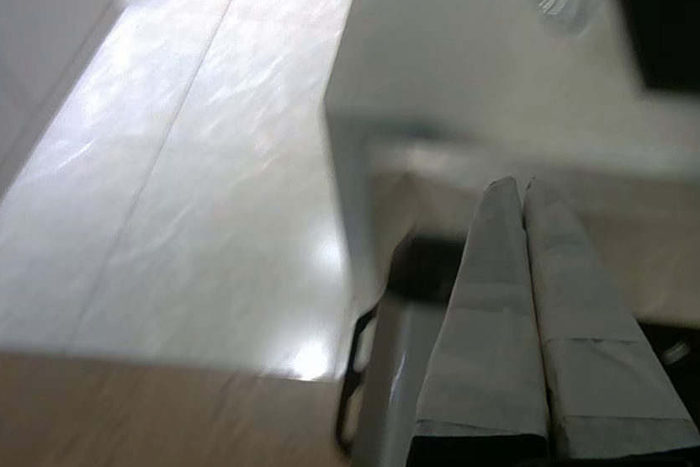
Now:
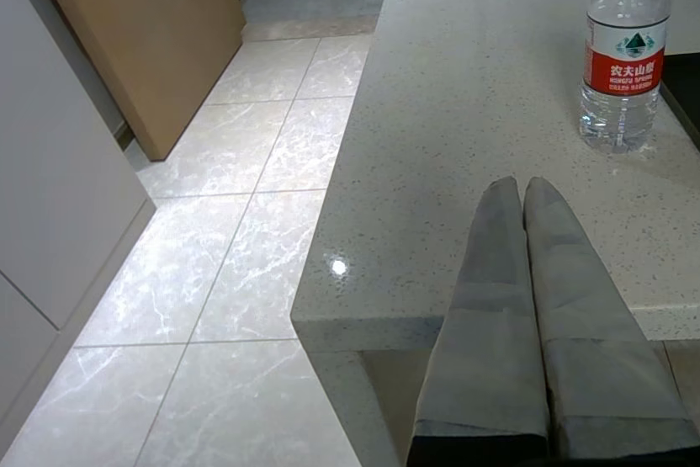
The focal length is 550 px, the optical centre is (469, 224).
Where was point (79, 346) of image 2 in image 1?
[52, 133]
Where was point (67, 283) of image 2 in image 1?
[39, 70]
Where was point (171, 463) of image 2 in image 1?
[148, 244]
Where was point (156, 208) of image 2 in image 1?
[121, 10]
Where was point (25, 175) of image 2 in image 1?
out of view
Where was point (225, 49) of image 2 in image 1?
out of view
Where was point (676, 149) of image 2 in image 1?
[609, 36]
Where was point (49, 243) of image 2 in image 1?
[21, 27]
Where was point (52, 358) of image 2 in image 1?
[27, 139]
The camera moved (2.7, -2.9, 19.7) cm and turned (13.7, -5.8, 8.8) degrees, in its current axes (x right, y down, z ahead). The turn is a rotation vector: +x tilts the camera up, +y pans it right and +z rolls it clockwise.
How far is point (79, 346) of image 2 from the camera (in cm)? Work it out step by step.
Same point in image 1: (52, 133)
Lens distortion: small
Without the rotation = (52, 133) rotated by (-13.7, 5.8, -8.8) degrees = (134, 323)
Disparity in x = 134 - 79 = 55 px
Pixels from centre = 134 - 469 = -335 px
Depth = (focal length * move right - pixels from centre * move ahead) / disparity = (550 * 2.7 - (-335) * 19.7) / 55 = (1485 - (-6599.5)) / 55 = 8084.5 / 55 = 147.0 cm
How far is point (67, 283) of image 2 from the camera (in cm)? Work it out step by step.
Same point in image 1: (39, 70)
Lens distortion: small
Without the rotation = (39, 70) rotated by (-13.7, 5.8, -8.8) degrees = (124, 267)
Disparity in x = 124 - 67 = 57 px
Pixels from centre = 124 - 469 = -345 px
Depth = (focal length * move right - pixels from centre * move ahead) / disparity = (550 * 2.7 - (-345) * 19.7) / 57 = (1485 - (-6796.5)) / 57 = 8281.5 / 57 = 145.3 cm
